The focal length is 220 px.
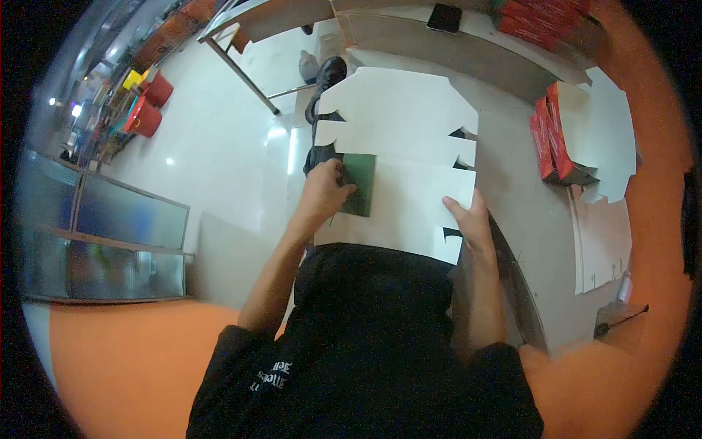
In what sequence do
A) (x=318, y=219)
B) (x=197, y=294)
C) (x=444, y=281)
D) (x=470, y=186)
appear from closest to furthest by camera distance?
(x=318, y=219) < (x=470, y=186) < (x=444, y=281) < (x=197, y=294)

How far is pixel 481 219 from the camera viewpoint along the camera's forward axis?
323 millimetres

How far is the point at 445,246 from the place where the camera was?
38.1 centimetres

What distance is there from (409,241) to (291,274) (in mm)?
220

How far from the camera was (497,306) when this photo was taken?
0.32 meters

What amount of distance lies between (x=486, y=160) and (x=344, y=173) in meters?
0.34

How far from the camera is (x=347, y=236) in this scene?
0.43 metres

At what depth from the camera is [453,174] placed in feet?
1.21

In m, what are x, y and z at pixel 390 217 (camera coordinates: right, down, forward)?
(0.062, -0.011, 0.413)

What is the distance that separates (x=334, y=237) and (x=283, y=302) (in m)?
0.16

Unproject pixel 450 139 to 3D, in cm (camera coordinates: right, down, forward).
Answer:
(17.3, -15.2, 36.5)

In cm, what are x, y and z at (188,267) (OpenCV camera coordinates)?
(-118.0, 31.2, 123.2)

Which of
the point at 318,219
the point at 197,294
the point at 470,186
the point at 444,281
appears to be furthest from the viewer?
the point at 197,294

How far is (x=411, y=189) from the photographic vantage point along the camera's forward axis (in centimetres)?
39.7

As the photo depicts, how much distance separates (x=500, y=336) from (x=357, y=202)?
0.37 m

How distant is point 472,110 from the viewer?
13.47 inches

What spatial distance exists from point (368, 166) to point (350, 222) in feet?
0.36

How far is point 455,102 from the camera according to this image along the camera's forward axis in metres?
0.35

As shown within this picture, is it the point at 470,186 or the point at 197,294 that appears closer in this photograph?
the point at 470,186

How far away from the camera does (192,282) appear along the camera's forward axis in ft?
4.01

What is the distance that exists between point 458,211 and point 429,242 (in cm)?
9.0

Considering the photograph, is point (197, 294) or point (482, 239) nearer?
point (482, 239)
